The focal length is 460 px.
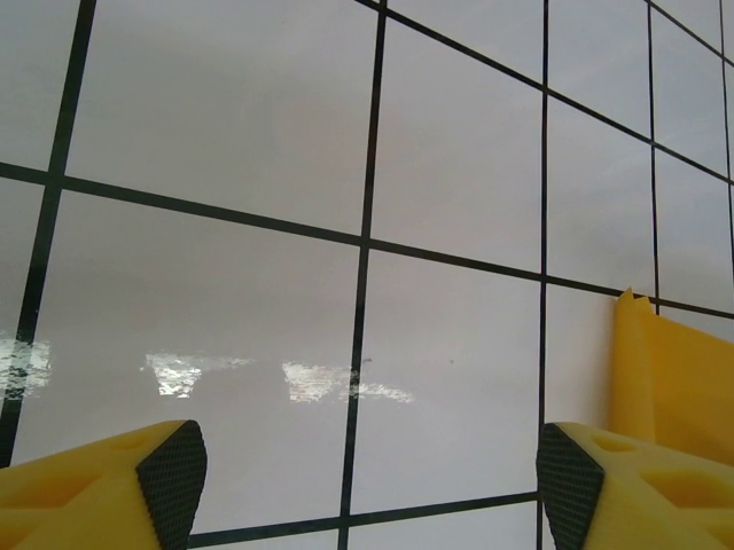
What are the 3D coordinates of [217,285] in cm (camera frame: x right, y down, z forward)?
(-4.7, 0.3, 14.4)

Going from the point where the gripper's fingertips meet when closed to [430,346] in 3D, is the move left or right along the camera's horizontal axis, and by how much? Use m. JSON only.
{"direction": "right", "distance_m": 0.025}

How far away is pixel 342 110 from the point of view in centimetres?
17.3

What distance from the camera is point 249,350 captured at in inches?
5.79

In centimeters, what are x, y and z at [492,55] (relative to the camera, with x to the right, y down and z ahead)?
(6.2, -10.7, 21.8)

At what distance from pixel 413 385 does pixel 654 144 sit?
232mm

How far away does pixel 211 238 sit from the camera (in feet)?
0.475

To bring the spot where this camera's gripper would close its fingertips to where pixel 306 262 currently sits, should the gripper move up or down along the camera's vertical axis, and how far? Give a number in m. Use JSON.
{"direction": "up", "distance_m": 0.039}

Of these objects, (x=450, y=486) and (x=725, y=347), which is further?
(x=725, y=347)

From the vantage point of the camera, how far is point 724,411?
259mm

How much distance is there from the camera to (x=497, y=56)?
0.720 ft

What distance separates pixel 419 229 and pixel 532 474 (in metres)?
0.123

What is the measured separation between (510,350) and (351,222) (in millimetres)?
95

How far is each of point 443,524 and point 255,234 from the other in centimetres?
13.3

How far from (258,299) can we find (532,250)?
13.6 cm

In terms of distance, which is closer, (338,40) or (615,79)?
(338,40)

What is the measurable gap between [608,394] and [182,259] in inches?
8.58

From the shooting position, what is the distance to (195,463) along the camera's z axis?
91 mm

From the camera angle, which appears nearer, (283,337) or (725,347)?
(283,337)

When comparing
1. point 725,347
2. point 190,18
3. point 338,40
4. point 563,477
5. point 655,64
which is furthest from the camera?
point 655,64

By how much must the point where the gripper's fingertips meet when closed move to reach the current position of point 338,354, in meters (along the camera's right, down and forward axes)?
(-0.011, -0.007, 0.069)

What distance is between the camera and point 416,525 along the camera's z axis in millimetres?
171

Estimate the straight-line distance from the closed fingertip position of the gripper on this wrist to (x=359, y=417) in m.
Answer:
0.072

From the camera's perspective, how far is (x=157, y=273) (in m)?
0.136

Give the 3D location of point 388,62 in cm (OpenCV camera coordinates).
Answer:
(1.0, -8.9, 18.6)

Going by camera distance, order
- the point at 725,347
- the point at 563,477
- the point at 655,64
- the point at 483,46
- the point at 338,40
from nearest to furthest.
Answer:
the point at 563,477 → the point at 338,40 → the point at 483,46 → the point at 725,347 → the point at 655,64

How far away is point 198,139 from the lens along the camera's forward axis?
146mm
